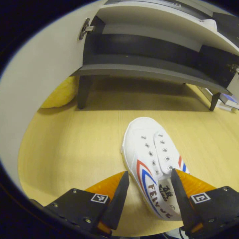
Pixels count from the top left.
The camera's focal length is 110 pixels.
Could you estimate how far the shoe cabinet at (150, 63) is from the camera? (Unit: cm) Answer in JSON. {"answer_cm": 25.4}
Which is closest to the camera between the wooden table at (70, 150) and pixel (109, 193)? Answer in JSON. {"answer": "pixel (109, 193)"}
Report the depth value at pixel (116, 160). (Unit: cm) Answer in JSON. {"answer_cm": 18.5}
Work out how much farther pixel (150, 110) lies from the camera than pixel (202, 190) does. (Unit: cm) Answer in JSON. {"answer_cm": 22.9}
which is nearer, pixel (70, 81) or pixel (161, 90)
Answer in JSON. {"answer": "pixel (70, 81)"}
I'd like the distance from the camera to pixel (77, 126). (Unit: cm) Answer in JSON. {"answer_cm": 24.0}
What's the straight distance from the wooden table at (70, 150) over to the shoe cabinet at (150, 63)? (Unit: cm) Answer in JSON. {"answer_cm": 31.6}
